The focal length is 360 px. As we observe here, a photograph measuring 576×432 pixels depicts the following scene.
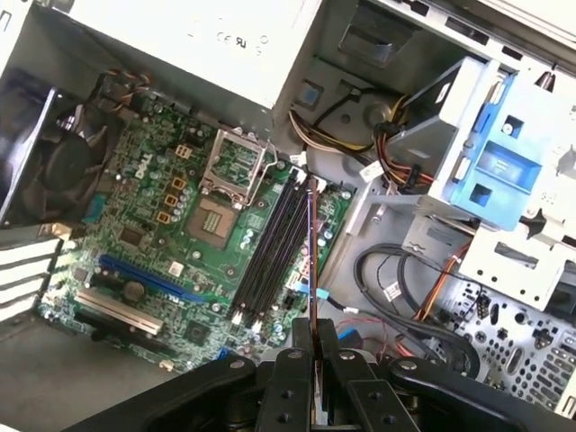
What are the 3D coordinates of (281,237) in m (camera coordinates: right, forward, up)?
(-0.007, 0.353, -0.017)

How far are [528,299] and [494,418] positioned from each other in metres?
0.168

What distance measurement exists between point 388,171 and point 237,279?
18.1cm

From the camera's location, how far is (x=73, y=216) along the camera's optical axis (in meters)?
0.288

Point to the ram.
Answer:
[312,244]

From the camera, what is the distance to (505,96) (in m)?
0.203

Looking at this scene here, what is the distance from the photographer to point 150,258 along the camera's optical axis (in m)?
0.356

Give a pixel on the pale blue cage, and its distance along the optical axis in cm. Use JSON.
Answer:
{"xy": [504, 153], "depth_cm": 20.9}

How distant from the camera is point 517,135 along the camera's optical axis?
20.4 centimetres

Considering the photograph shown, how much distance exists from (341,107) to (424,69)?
107 mm

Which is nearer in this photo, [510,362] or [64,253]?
[510,362]

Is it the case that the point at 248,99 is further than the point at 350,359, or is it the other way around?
the point at 248,99

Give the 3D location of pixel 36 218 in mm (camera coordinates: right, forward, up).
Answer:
(-174, 243, 1)

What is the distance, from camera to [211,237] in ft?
1.159

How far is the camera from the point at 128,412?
0.084 m

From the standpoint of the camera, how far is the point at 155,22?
8.07 inches

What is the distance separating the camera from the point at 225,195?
35.2 centimetres

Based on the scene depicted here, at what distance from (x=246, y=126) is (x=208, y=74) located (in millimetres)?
99

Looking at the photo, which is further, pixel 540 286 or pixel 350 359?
pixel 540 286
